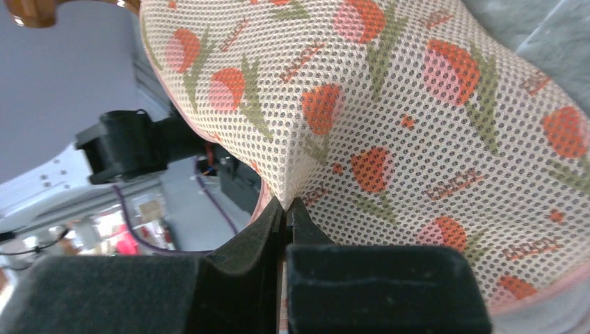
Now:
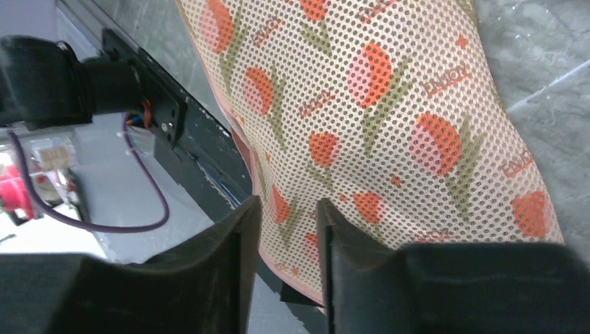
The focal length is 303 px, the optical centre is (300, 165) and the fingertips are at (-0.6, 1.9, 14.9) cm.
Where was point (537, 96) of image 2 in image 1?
[536, 34]
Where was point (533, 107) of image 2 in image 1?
[537, 46]
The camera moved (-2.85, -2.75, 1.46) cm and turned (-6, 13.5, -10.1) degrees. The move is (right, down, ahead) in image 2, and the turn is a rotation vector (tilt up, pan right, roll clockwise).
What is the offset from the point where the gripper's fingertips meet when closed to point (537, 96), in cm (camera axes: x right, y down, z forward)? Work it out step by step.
Same point in image 1: (536, 34)
Lens distortion: small
With the camera's turn undone = (536, 34) rotated by (6, -13.5, 10.1) degrees = (463, 51)
Shift in x = 463 - 537 = -74 px
Pixels from centre = 463 - 300 = 163 px
Depth = (focal length * move right - pixels from centre * move ahead) / shift = (303 * (-2.85) - 163 * 1.46) / (-74) = (-863.55 - 237.98) / (-74) = -1101.53 / (-74) = 14.9 cm
Right of the camera ~ 11.8 cm
Down from the camera ~ -3.5 cm
Offset = (right, down, depth) - fingertips = (11.8, -3.5, 14.9) - (-0.6, 1.9, 14.9) = (12.4, -5.4, 0.0) cm
Is that point where the fingertips would close? no
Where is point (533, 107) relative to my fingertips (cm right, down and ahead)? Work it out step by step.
Same point in image 1: (537, 46)
Lens distortion: small
With the camera's turn undone = (537, 46) rotated by (6, -13.5, 10.1) degrees = (462, 62)
Shift in x = 462 - 533 = -71 px
Pixels from centre = 462 - 300 = 162 px
Depth = (focal length * move right - pixels from centre * move ahead) / shift = (303 * (-2.85) - 162 * 1.46) / (-71) = (-863.55 - 236.52) / (-71) = -1100.07 / (-71) = 15.5 cm
Right of the camera ~ 12.1 cm
Down from the camera ~ -3.0 cm
Offset = (right, down, depth) - fingertips = (12.1, -3.0, 15.5) - (-0.6, 1.9, 14.9) = (12.7, -4.9, 0.6) cm
Is that point where the fingertips would close? no
